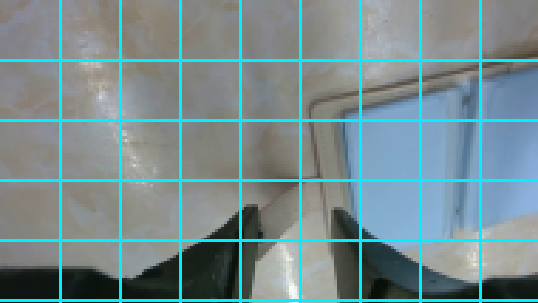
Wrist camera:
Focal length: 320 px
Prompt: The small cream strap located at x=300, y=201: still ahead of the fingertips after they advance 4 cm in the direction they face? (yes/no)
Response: No

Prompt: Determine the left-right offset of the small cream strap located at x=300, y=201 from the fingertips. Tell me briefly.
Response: It's 0.4 cm to the right.

